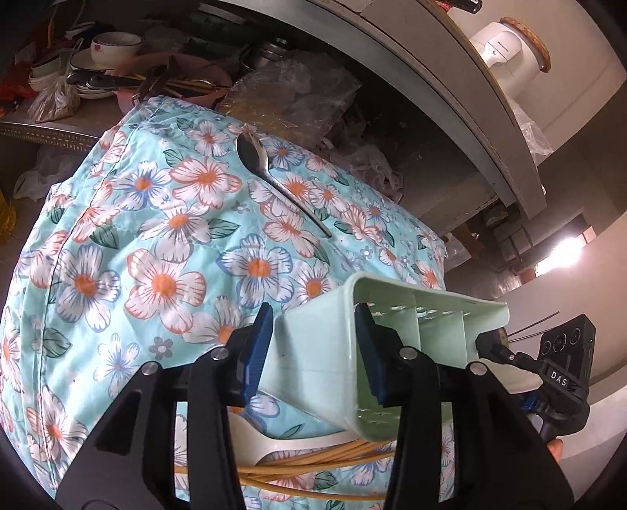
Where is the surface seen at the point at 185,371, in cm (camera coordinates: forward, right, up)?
(6.8, -4.5, -4.2)

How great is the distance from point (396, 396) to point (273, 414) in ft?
0.480

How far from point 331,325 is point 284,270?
134 mm

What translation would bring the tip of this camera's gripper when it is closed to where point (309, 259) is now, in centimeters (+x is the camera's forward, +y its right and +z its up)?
(10.8, -0.5, 2.5)

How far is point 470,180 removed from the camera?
0.407 meters

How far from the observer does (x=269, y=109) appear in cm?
39.4

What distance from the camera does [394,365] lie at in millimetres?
70

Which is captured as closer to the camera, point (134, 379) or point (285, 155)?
point (134, 379)

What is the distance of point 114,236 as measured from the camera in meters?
0.147

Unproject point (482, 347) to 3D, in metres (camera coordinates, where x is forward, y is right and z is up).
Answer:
(0.164, 0.149, -0.087)

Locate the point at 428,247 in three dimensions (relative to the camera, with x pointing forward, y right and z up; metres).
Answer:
(0.429, 0.220, 0.005)

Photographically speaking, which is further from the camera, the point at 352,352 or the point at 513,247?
the point at 513,247

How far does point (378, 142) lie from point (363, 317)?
2.152 ft

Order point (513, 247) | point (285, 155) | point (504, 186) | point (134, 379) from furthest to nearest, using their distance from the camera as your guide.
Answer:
point (513, 247), point (504, 186), point (285, 155), point (134, 379)

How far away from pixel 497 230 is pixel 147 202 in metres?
4.701

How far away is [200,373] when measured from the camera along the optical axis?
6.2cm

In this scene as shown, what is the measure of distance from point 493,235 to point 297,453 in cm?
461.3

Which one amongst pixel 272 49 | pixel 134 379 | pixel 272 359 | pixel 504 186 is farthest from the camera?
pixel 272 49

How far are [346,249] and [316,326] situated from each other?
0.687ft

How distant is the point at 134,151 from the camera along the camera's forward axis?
192 mm

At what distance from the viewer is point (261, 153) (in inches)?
11.90

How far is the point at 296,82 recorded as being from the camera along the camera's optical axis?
0.361 meters

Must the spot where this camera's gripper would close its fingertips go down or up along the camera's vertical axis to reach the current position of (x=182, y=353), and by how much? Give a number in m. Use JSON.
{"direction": "down", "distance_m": 0.040}

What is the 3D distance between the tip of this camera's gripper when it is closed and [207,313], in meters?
0.091

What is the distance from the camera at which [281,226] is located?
246 mm

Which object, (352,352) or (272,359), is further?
(272,359)

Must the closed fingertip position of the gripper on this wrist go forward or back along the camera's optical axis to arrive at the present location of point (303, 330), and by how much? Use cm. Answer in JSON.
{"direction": "back", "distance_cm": 2.3}
